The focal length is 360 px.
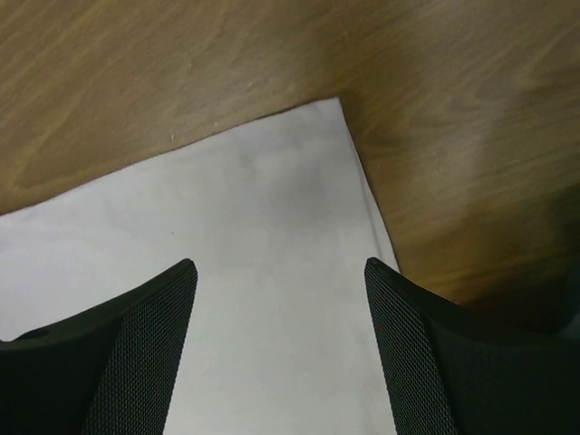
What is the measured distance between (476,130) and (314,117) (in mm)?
75

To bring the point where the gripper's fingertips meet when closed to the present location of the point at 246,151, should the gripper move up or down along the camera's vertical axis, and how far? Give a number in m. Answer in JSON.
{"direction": "up", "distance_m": 0.055}

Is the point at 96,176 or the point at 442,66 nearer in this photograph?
the point at 442,66

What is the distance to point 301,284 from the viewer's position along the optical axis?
221 mm

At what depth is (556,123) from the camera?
0.153m

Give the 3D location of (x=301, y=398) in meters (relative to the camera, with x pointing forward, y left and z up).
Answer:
(0.271, -0.007, -0.137)

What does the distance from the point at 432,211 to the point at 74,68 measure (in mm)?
202

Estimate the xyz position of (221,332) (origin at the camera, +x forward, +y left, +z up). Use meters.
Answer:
(0.256, 0.051, -0.081)

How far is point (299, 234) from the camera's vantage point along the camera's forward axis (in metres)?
0.205

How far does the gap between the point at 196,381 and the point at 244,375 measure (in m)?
0.046

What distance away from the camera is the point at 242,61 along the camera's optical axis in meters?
0.167

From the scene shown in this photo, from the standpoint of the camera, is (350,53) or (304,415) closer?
(350,53)

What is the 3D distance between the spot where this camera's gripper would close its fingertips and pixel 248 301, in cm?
9.7

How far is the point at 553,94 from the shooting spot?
5.85 inches

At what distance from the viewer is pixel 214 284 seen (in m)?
0.236

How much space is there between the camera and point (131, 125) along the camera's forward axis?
0.195 metres

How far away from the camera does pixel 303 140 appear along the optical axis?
17.9 centimetres

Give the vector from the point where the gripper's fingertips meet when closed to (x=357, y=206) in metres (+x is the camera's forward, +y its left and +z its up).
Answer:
(0.041, -0.041, 0.027)

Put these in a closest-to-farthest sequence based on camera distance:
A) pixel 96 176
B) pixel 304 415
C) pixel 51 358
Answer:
pixel 51 358 → pixel 96 176 → pixel 304 415

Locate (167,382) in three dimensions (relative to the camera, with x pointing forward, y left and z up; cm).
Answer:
(11.6, 4.1, -5.4)

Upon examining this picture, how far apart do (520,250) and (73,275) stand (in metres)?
0.291

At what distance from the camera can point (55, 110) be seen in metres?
0.199

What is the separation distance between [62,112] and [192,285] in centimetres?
13.6

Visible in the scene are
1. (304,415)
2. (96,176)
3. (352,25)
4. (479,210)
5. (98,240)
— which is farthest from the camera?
(304,415)

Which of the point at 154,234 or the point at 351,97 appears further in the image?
the point at 154,234

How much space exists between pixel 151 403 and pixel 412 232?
0.145 m

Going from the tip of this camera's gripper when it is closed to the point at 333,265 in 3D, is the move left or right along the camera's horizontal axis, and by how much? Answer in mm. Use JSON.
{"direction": "right", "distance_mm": 30}
